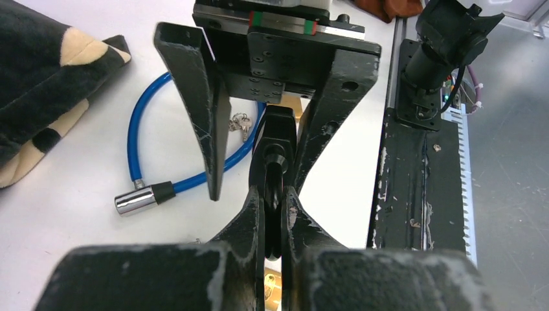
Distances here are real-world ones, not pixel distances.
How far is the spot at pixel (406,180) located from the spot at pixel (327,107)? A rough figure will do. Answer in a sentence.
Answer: A straight line from the spot at pixel (406,180) to the spot at pixel (327,107) would be 0.28 m long.
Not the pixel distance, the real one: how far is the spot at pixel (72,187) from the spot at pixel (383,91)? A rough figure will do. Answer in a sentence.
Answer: The distance of the spot at pixel (72,187) from the spot at pixel (383,91) is about 0.46 m.
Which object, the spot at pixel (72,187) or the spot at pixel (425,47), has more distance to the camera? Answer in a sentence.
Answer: As for the spot at pixel (72,187) and the spot at pixel (425,47), the farther away is the spot at pixel (425,47).
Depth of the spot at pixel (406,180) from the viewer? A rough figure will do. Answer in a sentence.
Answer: Looking through the camera, the spot at pixel (406,180) is about 0.38 m away.
